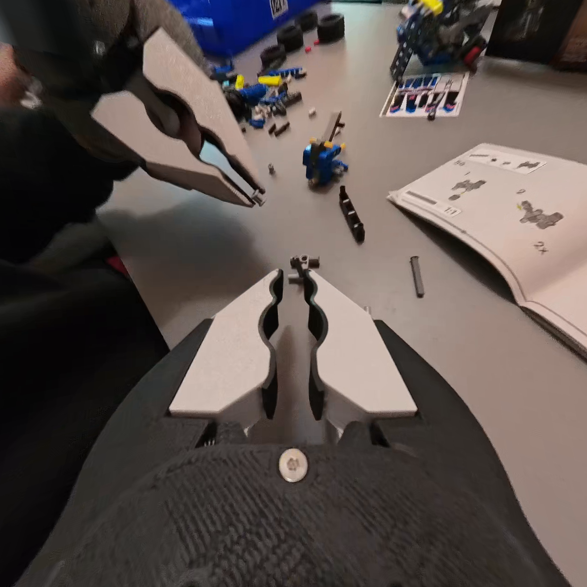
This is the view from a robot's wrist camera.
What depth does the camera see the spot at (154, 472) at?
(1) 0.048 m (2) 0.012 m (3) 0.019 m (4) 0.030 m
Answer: (1) 0.048 m
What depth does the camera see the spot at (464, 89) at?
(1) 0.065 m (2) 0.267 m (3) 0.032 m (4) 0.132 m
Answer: (2) 0.267 m
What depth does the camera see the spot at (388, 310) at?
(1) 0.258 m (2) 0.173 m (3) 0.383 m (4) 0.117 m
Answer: (2) 0.173 m
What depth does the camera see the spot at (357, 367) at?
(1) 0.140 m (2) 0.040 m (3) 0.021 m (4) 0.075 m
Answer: (4) 0.075 m
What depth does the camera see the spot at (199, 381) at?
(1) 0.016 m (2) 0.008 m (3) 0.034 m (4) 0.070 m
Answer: (4) 0.070 m
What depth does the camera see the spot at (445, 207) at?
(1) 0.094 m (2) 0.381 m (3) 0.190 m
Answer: (3) 0.190 m
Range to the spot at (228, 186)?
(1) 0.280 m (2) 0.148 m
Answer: (2) 0.148 m
